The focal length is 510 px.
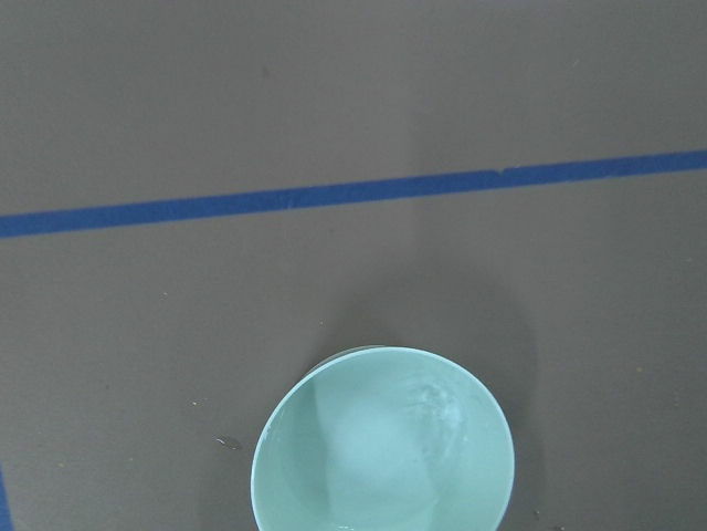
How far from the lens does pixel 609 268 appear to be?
0.28 m

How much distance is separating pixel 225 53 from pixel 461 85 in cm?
11.6

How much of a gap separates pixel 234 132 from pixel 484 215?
13.3 centimetres

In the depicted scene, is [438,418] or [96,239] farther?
[438,418]

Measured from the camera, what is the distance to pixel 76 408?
254 millimetres

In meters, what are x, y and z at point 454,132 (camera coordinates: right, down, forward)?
(0.051, -0.069, 0.261)

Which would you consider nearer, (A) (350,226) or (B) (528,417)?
(A) (350,226)

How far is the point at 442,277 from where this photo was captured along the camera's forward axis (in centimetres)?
27.0

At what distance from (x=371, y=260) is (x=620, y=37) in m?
0.17

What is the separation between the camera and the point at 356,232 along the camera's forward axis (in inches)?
10.28

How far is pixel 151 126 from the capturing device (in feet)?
0.79

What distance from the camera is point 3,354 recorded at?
0.25m

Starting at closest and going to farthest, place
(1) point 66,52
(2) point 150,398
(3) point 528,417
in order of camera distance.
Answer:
1. (1) point 66,52
2. (2) point 150,398
3. (3) point 528,417

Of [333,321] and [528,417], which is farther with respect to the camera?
[528,417]

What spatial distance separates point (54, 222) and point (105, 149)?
42 mm

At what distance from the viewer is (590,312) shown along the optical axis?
28.5 cm

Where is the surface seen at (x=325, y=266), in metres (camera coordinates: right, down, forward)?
(-0.014, -0.001, 0.261)

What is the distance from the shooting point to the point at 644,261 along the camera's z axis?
0.935 ft

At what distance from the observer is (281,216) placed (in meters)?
0.26

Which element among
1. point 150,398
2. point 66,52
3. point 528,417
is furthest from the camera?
point 528,417

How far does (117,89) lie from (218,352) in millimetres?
134

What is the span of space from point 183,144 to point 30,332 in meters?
0.12

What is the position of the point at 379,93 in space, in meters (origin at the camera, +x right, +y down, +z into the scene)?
(0.013, -0.086, 0.253)
